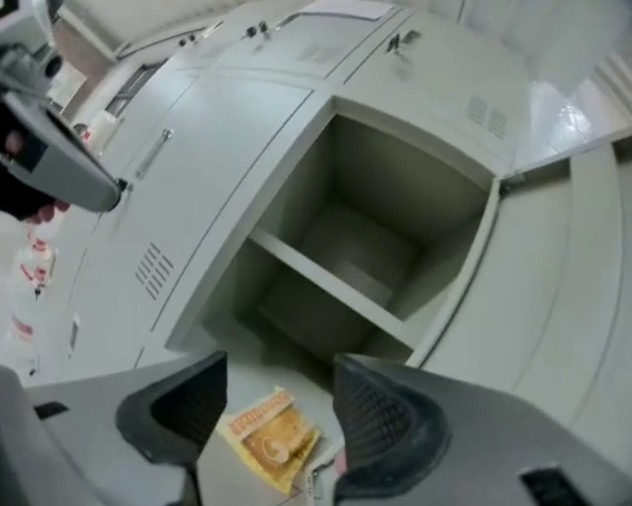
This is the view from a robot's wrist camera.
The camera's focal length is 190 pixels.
In camera coordinates, the spot at pixel (243, 353) has a depth of 13.0 inches.
In camera coordinates, the spot at pixel (300, 416) has a depth of 9.0 inches.
The actual distance between the spot at pixel (243, 353) and the spot at pixel (138, 298) is close to 8.3 inches.
The camera is separated from the spot at pixel (416, 281) by 18.1 inches.
The vector from the spot at pixel (239, 211) to the spot at pixel (372, 227) has a length of 18.5 inches.
Measured in 3D, the distance from the spot at pixel (300, 416) to the spot at pixel (416, 281) is 15.1 inches.
